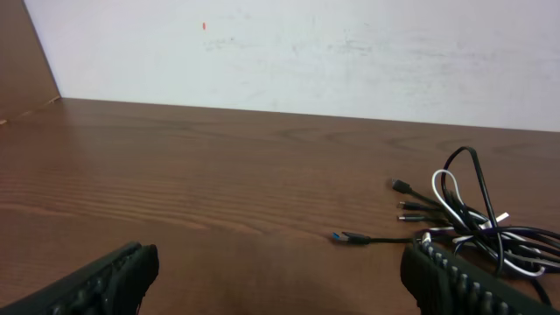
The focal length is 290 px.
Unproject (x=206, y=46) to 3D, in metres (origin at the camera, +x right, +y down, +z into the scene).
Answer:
(-0.149, -0.221, 0.561)

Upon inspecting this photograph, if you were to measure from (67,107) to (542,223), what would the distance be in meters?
0.843

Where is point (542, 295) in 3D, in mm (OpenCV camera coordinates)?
(247, 131, 268)

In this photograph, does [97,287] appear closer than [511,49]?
Yes

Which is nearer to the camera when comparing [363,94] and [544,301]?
[544,301]

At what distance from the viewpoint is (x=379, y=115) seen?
60.5 cm

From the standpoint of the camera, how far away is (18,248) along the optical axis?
11.48 inches

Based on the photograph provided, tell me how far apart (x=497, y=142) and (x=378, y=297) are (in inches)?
17.81

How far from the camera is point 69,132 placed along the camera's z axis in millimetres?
507

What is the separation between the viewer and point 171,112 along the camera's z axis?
0.598 metres

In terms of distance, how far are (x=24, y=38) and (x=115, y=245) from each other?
0.527 meters

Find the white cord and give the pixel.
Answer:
(434,185)

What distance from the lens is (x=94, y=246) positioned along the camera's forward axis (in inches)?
11.75

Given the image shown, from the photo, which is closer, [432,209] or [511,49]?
[432,209]

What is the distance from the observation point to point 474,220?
0.926ft

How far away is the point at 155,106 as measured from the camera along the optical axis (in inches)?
24.49

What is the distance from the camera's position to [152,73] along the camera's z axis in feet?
1.965

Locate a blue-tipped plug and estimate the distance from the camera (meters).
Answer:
(345, 236), 0.316 meters

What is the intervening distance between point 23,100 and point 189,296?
57.8 centimetres
